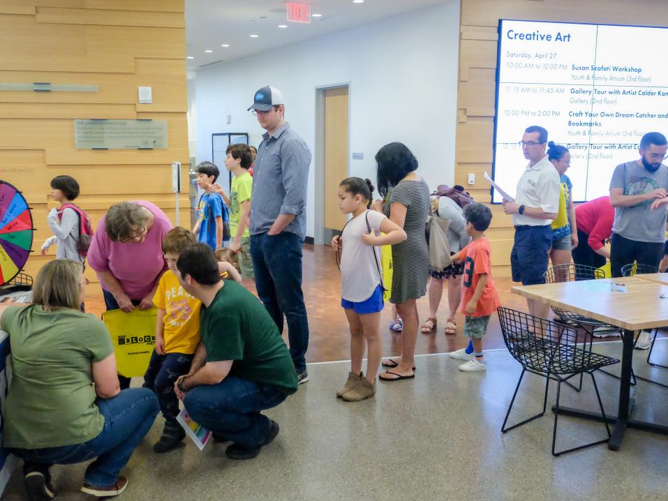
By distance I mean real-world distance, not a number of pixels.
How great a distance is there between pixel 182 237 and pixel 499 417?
199 centimetres

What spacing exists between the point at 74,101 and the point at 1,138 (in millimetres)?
753

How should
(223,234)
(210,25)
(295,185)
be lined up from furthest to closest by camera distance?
(210,25)
(223,234)
(295,185)

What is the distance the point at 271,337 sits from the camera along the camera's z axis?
2.90 metres

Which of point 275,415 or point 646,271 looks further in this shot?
point 646,271

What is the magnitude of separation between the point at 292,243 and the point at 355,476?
1469mm

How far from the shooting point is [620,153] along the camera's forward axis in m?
7.61

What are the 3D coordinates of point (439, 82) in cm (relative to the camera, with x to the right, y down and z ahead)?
(121, -194, 729)

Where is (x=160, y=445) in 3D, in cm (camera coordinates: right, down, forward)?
(-86, 96, 303)

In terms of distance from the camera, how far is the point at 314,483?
9.12 feet

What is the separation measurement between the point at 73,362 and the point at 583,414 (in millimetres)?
2661

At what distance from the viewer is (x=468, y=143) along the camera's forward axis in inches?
281

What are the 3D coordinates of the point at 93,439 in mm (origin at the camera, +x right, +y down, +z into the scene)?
(-969, 762, 2474)

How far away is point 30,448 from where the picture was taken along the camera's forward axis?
2415 millimetres

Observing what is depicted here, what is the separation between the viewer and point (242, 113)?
1222 centimetres

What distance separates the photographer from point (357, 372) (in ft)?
12.3

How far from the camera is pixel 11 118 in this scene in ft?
18.8

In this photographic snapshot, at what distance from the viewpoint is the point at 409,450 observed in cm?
310

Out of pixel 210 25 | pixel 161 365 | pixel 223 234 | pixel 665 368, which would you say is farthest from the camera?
pixel 210 25

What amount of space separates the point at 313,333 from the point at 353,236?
1723mm

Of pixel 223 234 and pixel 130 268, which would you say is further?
pixel 223 234

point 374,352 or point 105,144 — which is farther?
point 105,144

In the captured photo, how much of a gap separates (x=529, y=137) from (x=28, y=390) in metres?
3.71
